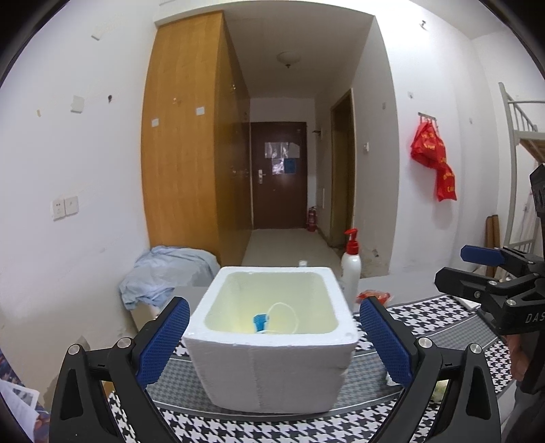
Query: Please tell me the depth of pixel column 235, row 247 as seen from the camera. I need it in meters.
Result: 2.14
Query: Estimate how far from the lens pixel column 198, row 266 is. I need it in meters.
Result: 1.25
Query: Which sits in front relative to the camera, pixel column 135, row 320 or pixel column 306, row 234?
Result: pixel column 135, row 320
